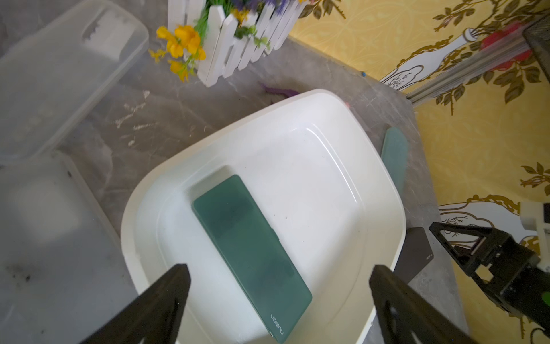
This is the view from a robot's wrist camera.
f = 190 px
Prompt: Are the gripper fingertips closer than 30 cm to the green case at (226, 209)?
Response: yes

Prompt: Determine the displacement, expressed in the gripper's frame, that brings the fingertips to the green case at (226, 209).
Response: left: 6.4 cm; down: 6.9 cm; forward: 13.5 cm

